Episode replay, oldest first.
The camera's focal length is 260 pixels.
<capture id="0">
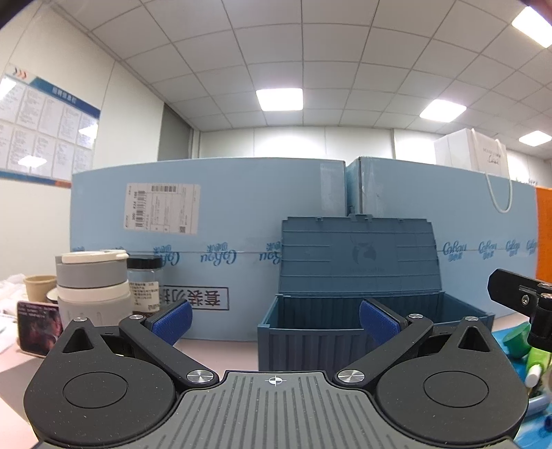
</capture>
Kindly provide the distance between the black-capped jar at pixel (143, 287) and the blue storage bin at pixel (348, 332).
~24.4 cm.
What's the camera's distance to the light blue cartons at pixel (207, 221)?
~35.8 cm.
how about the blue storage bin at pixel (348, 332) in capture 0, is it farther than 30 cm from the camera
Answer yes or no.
No.
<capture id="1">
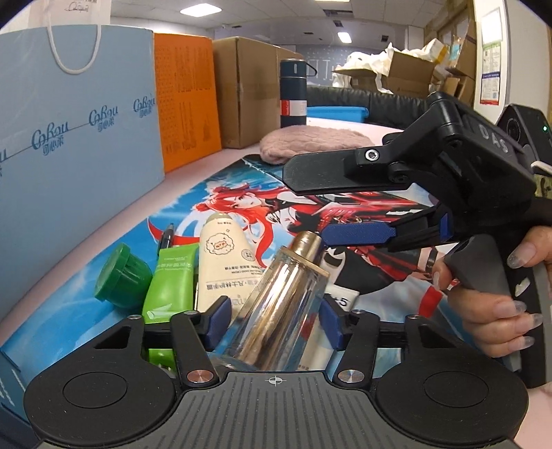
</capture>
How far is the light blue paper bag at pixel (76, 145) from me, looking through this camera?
~21.6 cm.
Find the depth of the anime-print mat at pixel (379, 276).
~20.9 cm.
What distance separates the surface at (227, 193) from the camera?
~35.7 cm.
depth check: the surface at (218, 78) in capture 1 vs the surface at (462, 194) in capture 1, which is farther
The surface at (218, 78) in capture 1.
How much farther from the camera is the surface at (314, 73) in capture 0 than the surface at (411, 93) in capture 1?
93.1 cm.
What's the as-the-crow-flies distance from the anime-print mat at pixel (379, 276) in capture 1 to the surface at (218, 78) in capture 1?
~53.8 cm.
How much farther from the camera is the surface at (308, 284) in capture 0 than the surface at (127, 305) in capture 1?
12.4 cm.
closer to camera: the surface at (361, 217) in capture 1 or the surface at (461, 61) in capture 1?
The surface at (361, 217) in capture 1.
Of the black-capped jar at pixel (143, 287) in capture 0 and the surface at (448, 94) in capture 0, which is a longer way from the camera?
The surface at (448, 94) in capture 0.
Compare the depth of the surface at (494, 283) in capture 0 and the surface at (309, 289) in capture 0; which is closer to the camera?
The surface at (494, 283) in capture 0.
